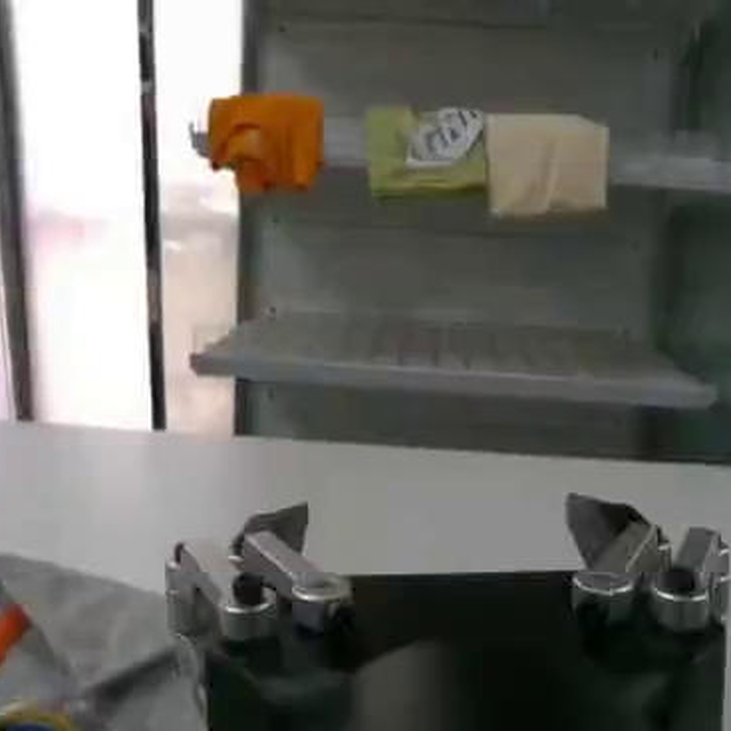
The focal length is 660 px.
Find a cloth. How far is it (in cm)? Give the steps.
Location: (545, 147)
Edge pixels: (489, 165), (606, 165)
Size in pixels = 606 - 489 = 117 px
True size ≈ 18.7 cm
Depth = focal length × true size / size in pixels = 660 × 18.7 / 117 = 105.5 cm
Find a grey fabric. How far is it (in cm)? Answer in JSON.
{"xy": [90, 658], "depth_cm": 28.2}
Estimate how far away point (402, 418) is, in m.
1.516
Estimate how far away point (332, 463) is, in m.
0.553
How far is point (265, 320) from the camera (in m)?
1.417
